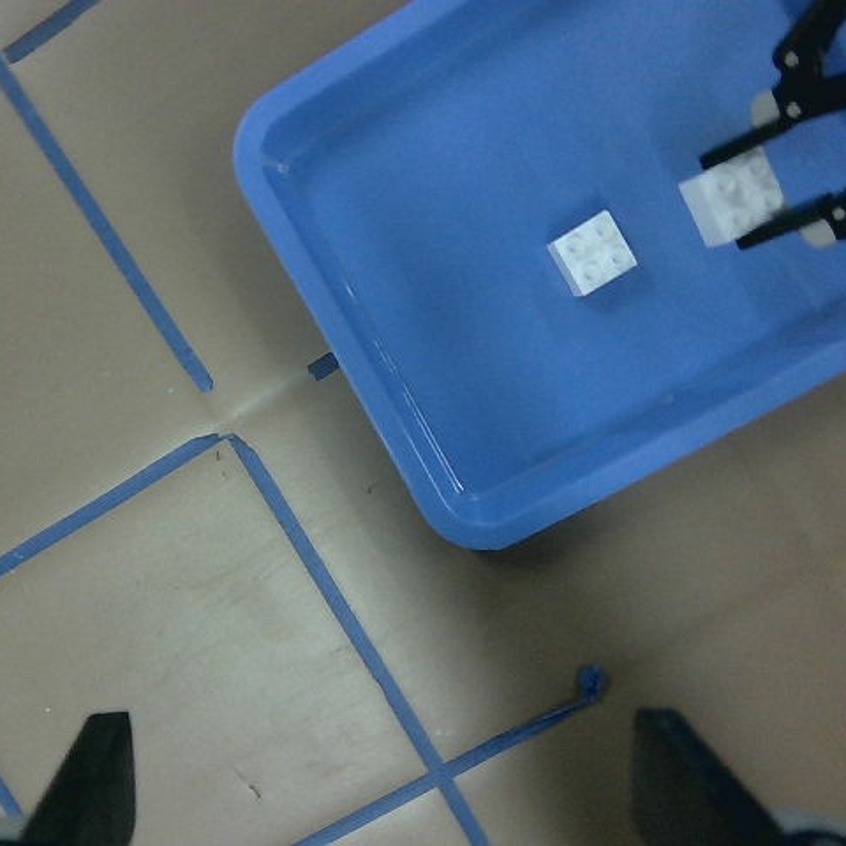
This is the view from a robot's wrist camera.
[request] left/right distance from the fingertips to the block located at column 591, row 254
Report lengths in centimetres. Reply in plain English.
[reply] The arm's lateral step to align the jaws with the block located at column 591, row 254 is 13.3 cm right.
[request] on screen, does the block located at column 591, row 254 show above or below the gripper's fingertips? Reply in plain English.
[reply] In the image, the block located at column 591, row 254 is above the gripper's fingertips.
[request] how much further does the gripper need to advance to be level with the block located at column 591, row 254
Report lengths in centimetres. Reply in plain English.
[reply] Along the tool axis, the block located at column 591, row 254 sits beyond the tool tip by 29.8 cm.
